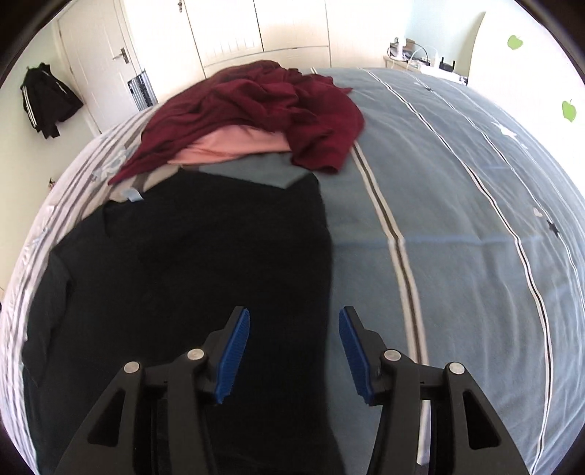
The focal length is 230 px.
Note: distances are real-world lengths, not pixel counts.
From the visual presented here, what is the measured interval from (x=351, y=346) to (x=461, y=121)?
570 mm

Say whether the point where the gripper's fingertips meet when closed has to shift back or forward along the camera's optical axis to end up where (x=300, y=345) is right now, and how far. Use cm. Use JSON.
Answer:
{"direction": "forward", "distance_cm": 2.6}

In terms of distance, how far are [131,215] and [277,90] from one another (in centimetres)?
28.9

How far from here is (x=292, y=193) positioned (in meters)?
0.238

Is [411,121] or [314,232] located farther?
[411,121]

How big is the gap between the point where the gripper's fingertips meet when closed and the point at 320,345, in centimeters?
4.5

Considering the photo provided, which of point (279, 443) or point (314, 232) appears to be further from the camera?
point (314, 232)

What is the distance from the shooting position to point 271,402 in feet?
0.439

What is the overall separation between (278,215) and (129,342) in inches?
7.88

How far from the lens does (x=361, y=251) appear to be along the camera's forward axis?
207mm

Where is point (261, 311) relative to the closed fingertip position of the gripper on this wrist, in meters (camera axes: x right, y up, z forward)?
(-0.026, -0.010, 0.042)

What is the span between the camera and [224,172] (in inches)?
11.67

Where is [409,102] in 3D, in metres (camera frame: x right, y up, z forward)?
(0.277, 0.359, 0.395)

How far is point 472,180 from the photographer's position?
0.245 m

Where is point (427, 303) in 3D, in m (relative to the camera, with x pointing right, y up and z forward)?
(0.119, -0.046, 0.170)

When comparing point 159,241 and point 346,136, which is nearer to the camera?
point 159,241

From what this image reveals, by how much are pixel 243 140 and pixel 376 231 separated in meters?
0.232

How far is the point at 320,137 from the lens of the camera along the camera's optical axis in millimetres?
281

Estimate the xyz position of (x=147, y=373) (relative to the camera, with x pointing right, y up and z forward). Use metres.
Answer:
(-0.056, -0.046, 0.063)

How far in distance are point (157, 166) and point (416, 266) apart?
40.1cm

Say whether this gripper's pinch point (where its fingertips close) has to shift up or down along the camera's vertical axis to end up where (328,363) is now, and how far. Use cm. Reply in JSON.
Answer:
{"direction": "down", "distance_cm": 4.9}

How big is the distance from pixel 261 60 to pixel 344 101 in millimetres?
198

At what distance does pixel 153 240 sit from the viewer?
0.727 feet

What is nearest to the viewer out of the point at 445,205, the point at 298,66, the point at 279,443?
the point at 279,443

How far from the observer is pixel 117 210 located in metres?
0.263

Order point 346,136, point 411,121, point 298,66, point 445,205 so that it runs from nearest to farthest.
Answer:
1. point 445,205
2. point 346,136
3. point 411,121
4. point 298,66

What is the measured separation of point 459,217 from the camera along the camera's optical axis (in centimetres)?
21.3
